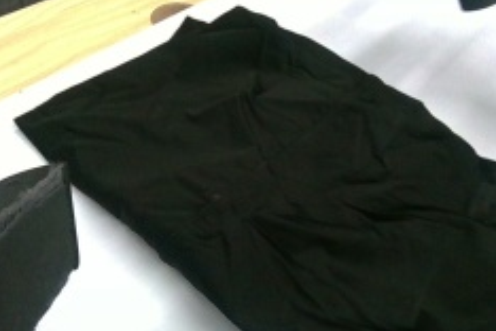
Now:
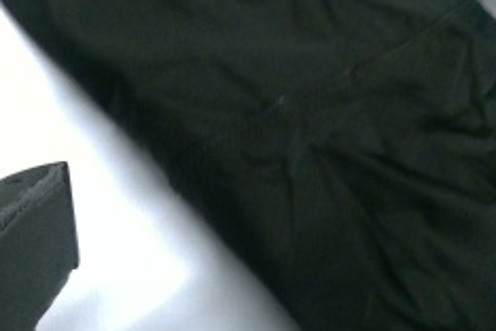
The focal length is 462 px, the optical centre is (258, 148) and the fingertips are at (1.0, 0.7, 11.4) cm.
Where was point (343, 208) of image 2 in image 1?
[264, 255]
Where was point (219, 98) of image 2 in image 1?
[179, 202]
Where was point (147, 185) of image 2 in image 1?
[147, 263]
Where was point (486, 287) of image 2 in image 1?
[376, 288]
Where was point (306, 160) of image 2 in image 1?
[238, 229]
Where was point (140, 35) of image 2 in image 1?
[133, 166]
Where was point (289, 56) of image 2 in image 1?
[228, 158]
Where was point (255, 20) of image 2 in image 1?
[207, 135]
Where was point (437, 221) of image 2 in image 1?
[334, 250]
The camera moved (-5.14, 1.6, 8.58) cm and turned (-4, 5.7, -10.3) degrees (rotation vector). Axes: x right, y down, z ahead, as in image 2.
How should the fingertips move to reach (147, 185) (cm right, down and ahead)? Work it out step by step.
Same point in image 1: (147, 263)
Lens distortion: small
With the camera's turn undone = (147, 263) rotated by (4, -5.7, 10.3) degrees = (83, 206)
Parallax in x = 83 − 147 = -64 px
Pixels from centre = 83 − 258 = -175 px
Depth = (focal length × move right − pixels from centre × move ahead) ÷ parallax = (462 × (-5.14) − (-175) × 8.58) ÷ (-64) = (-2374.68 − (-1501.5)) ÷ (-64) = -873.18 ÷ (-64) = 13.6 cm
Right of the camera = (x − centre x) × depth ÷ focal length = (147 − 258) × 13.6 ÷ 462 = -3.3 cm
Down from the camera = (y − centre y) × depth ÷ focal length = (185 − 148) × 13.6 ÷ 462 = 1.1 cm
Offset = (right, down, depth) − fingertips = (-3.3, 1.1, 13.6) − (1.0, 0.7, 11.4) = (-4.3, 0.4, 2.2) cm
Between the fingers? no
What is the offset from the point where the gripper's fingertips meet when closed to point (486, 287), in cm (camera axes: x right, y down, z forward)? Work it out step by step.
Same point in image 1: (376, 288)
Lens distortion: small
With the camera's turn undone = (376, 288) rotated by (4, -5.7, 10.3) degrees = (304, 265)
Parallax in x = 304 − 486 = -182 px
Pixels from centre = 304 − 258 = 46 px
Depth = (focal length × move right − pixels from centre × move ahead) ÷ parallax = (462 × (-5.14) − 46 × 8.58) ÷ (-182) = (-2374.68 − 394.68) ÷ (-182) = -2769.36 ÷ (-182) = 15.2 cm
Right of the camera = (x − centre x) × depth ÷ focal length = (486 − 258) × 15.2 ÷ 462 = 7.5 cm
Down from the camera = (y − centre y) × depth ÷ focal length = (287 − 148) × 15.2 ÷ 462 = 4.6 cm
Offset = (right, down, depth) − fingertips = (7.5, 4.6, 15.2) − (1.0, 0.7, 11.4) = (6.5, 3.9, 3.8) cm
Between the fingers? no
